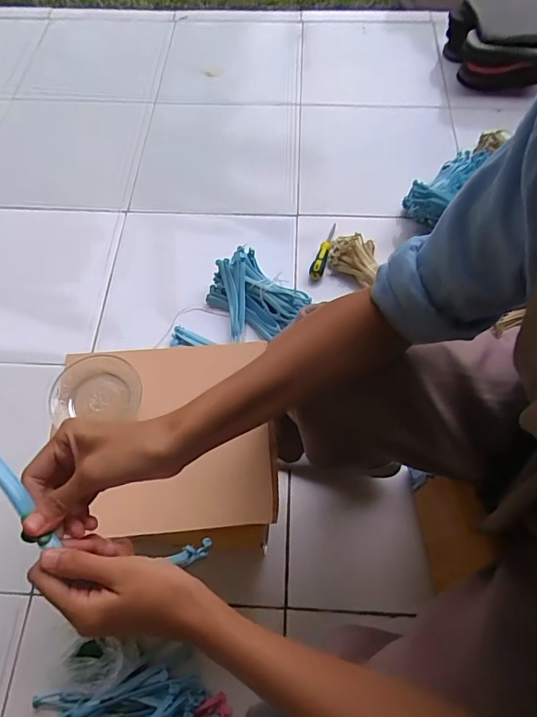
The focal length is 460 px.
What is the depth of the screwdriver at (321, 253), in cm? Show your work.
Edges: (334, 223), (314, 282)
True span across the view ≈ 13.4 cm
Span in pixels = √((334 − 314)² + (282 − 223)²) = 62 px
Depth = focal length × true span ÷ span in pixels = 460 × 13.4 ÷ 62 = 99.4 cm
